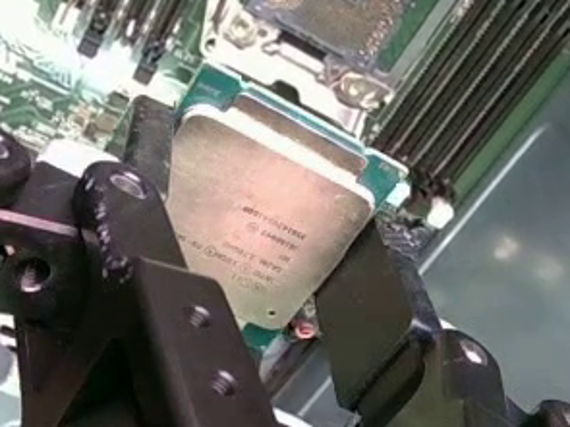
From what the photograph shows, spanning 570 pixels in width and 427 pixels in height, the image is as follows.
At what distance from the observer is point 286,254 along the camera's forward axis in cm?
16.2

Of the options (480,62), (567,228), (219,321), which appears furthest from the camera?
(480,62)

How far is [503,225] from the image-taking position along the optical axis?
29.1 centimetres

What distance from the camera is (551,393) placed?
232mm

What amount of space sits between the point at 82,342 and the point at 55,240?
0.016 meters

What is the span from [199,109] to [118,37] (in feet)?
0.406

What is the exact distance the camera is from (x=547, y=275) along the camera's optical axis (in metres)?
0.258

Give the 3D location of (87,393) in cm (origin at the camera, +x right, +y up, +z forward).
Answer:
(-2.5, -2.2, 9.3)

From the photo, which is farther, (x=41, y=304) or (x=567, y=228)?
(x=567, y=228)

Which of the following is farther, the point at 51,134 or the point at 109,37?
the point at 51,134

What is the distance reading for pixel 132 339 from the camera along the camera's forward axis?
0.274 ft

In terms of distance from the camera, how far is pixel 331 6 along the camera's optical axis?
269 mm

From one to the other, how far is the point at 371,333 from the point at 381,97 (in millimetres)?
161

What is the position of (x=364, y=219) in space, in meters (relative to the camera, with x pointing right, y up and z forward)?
(0.016, -0.001, 0.159)

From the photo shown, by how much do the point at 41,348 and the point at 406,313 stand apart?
0.062 meters

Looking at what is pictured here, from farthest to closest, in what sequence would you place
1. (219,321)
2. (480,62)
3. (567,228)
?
(480,62), (567,228), (219,321)

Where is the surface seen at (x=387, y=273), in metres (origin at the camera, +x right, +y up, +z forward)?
(0.019, -0.011, 0.146)

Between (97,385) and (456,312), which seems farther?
(456,312)

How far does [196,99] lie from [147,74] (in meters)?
0.128

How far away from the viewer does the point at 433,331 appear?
0.131 metres

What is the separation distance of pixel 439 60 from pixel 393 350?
0.565ft

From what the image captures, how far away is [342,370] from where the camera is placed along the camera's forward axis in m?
0.144

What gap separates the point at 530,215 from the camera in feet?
0.917
